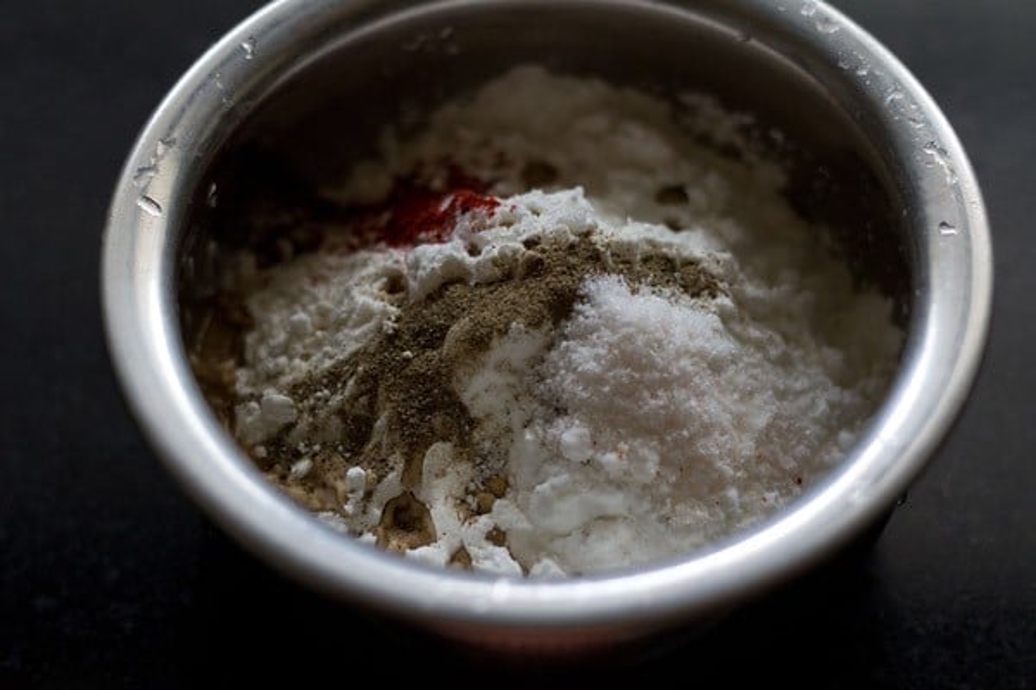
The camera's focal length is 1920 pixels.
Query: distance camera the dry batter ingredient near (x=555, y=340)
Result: It's 29.8 cm away.
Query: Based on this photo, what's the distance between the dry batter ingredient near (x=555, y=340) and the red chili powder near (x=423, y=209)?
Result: That's roughly 4.4 cm.
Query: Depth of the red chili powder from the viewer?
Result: It's about 32.9 cm away.
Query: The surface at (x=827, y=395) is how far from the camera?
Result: Close to 30.7 cm.
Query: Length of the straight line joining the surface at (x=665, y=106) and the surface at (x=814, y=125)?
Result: ~3.2 cm
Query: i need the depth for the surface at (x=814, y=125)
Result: Roughly 32.2 cm.
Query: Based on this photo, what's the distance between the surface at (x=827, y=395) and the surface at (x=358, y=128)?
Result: Around 9.8 cm, point to point.
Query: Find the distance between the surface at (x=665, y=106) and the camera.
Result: It's roughly 34.3 cm from the lens.
